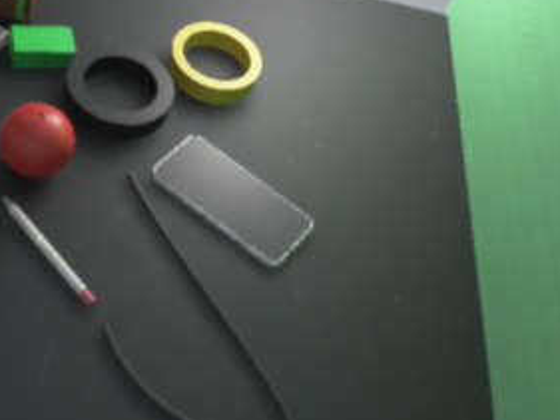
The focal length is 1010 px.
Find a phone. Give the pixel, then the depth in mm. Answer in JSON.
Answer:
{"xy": [232, 200], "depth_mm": 983}

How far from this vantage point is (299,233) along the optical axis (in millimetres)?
983

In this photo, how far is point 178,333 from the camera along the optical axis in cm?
88.6

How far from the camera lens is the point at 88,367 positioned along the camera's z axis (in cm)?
84.0

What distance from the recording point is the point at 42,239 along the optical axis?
89.1 cm

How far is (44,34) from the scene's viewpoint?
3.341 ft
